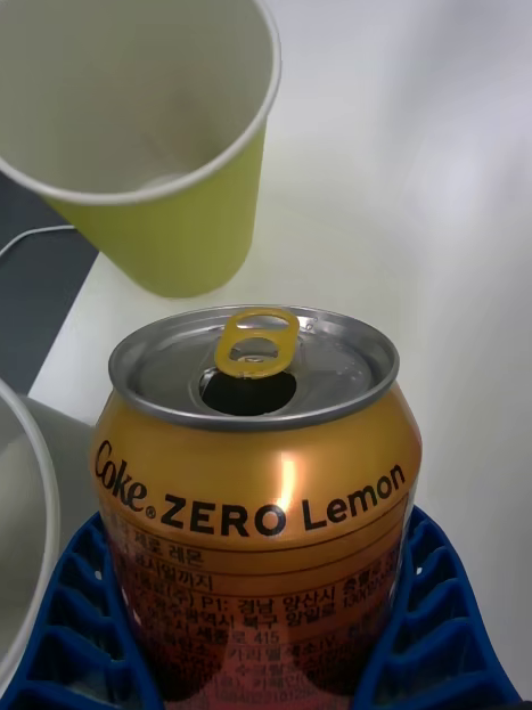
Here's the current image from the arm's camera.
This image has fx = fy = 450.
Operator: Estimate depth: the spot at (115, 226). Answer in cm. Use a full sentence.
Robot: Looking through the camera, the spot at (115, 226) is about 29.2 centimeters away.
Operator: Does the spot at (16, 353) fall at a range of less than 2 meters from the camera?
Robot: yes
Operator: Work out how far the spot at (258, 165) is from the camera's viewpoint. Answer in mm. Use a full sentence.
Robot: In this image, the depth of the spot at (258, 165) is roughly 334 millimeters.
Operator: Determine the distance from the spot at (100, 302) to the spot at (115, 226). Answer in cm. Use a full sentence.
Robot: distance from the spot at (100, 302) to the spot at (115, 226) is roughly 22.3 centimeters
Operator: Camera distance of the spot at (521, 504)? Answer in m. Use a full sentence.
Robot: Along the camera's viewing axis, the spot at (521, 504) is 0.441 meters out.
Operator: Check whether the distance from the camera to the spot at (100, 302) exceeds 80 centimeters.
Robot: no
